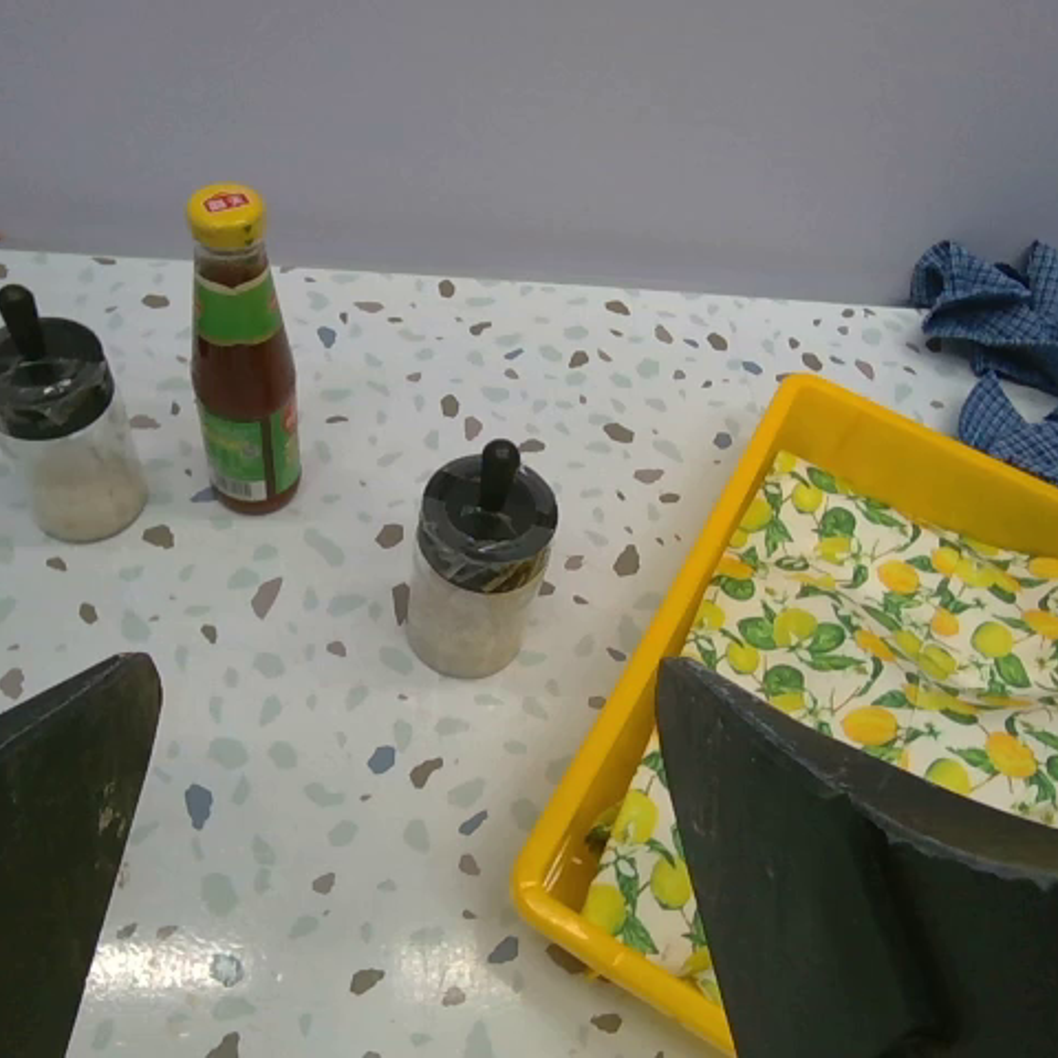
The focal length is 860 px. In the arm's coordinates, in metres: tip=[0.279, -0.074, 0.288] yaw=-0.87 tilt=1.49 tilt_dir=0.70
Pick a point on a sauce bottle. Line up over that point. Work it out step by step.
Sauce bottle: at (245, 373)
Where the gripper would land: (373, 979)
Error right in the picture ≈ -0.077 m
Error up in the picture ≈ 0.243 m
Picture right, in the arm's axes = (cos(yaw), sin(yaw)) = (cos(-0.87), sin(-0.87)) = (0.645, -0.764)
Picture up, in the arm's axes = (-sin(yaw), cos(yaw)) = (0.764, 0.645)
Move = error right * picture right + error up * picture up = -0.077 * (0.645, -0.764) + 0.243 * (0.764, 0.645) = (0.136, 0.216) m
Goal = tip + move = (0.279, -0.074) + (0.136, 0.216) = (0.415, 0.142) m
Length of the move = sqrt(0.136^2 + 0.216^2) = 0.255 m
Lined up already (within 0.02 m)? 0.255 >= 0.02, so no
